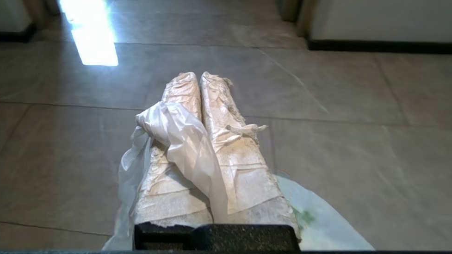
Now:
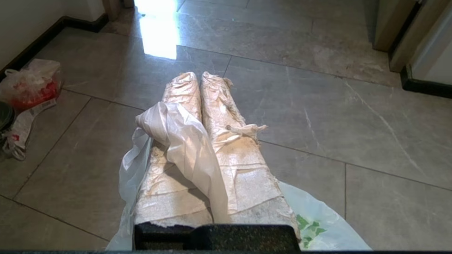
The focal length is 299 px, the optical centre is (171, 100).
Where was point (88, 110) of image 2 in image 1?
[28, 116]
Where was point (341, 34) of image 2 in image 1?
[254, 12]
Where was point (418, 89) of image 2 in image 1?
[320, 48]
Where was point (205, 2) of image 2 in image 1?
[130, 0]
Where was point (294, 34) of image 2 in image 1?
[214, 17]
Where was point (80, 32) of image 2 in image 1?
[9, 45]
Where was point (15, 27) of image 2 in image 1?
out of view
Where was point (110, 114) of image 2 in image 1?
[51, 116]
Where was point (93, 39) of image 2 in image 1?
[23, 49]
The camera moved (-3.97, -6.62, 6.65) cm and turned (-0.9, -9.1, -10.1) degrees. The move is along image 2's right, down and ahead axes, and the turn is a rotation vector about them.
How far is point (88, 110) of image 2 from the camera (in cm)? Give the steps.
In image 1: (28, 116)
Lens distortion: small
Corrected for the turn = (28, 116) rotated by (0.9, 9.1, 10.1) degrees = (82, 91)
Parallax in y = 91 - 110 = -19 px
Pixels from centre = 91 - 100 = -9 px
Depth = (focal length * move down - pixels from centre * move ahead) / parallax = (299 * (-6.62) - (-9) * 6.65) / (-19) = (-1979.38 - (-59.85)) / (-19) = -1919.53 / (-19) = 101.0 cm
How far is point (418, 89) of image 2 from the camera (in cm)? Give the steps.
In image 1: (320, 48)
Lens distortion: too large to triangulate
Estimated depth ≈ 98.4 cm
